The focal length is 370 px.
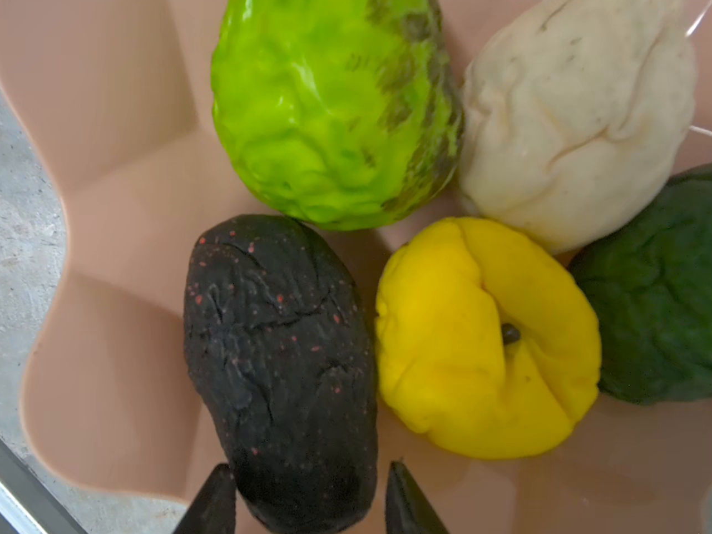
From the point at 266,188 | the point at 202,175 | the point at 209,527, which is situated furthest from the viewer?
the point at 202,175

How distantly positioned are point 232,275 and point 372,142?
0.045 metres

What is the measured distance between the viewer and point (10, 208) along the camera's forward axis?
0.456 feet

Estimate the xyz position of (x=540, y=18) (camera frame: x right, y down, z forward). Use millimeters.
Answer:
(50, -65, 113)

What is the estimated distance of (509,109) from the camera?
111 millimetres

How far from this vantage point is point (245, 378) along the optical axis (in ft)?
0.286

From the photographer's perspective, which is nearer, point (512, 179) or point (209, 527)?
point (209, 527)

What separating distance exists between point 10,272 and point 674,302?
232 mm

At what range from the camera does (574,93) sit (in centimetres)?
10.6

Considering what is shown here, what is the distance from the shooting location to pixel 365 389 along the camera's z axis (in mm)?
99

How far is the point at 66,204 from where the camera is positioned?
0.095 m

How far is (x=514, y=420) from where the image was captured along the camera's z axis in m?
0.111

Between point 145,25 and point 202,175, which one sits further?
point 202,175

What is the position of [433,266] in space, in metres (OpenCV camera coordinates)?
(0.020, 0.000, 0.106)

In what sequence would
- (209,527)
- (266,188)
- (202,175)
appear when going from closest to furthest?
(209,527) < (266,188) < (202,175)

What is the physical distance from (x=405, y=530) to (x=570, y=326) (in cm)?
7.4

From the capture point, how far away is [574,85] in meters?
0.106

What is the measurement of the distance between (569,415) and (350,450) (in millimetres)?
68

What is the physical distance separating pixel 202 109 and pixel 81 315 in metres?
0.073

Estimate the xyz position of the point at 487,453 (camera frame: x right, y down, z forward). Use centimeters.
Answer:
(3.7, 5.0, 11.3)

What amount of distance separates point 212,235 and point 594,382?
0.117 metres

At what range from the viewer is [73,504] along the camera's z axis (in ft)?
0.488

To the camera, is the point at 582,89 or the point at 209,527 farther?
the point at 582,89
